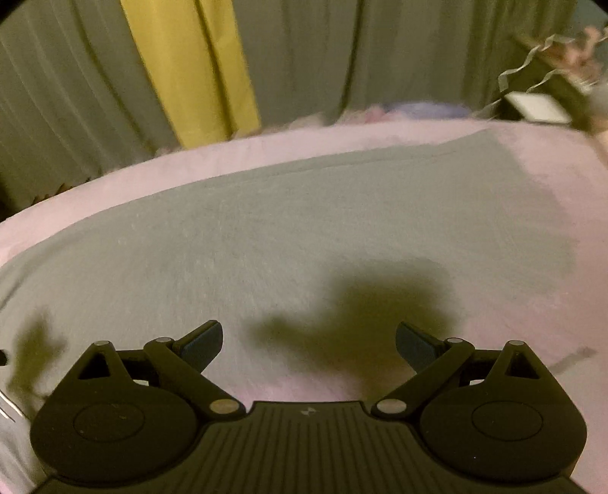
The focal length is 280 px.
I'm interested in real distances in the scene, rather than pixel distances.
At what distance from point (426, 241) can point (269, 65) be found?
2.844ft

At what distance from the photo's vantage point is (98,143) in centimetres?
88.2

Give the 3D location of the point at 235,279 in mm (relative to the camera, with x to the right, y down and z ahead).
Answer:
(-69, 18, 260)

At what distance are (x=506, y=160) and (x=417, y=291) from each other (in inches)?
9.24

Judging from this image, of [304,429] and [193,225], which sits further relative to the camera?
[193,225]

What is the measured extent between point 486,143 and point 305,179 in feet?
0.86

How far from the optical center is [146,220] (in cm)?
29.8

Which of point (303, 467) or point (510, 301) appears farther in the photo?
point (510, 301)

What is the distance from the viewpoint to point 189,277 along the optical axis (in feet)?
0.87

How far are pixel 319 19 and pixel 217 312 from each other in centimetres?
91.7

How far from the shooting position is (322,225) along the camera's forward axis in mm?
277

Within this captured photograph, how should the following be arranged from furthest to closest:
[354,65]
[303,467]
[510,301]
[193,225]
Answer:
[354,65] → [193,225] → [510,301] → [303,467]

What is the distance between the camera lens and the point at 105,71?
24.99 inches

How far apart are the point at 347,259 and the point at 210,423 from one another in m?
0.22

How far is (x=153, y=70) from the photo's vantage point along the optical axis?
2.316ft

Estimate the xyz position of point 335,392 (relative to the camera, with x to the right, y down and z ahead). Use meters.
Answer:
(0.023, 0.108, 0.215)

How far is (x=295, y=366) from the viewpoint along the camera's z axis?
0.740ft

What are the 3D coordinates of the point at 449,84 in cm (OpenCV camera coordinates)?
(57.6, -72.0, 88.3)

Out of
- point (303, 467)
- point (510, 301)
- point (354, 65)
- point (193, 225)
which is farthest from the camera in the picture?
point (354, 65)

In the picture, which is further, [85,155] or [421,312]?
[85,155]

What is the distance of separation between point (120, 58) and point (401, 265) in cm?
107.6

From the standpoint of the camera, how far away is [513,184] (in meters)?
0.27

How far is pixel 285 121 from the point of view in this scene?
3.308ft
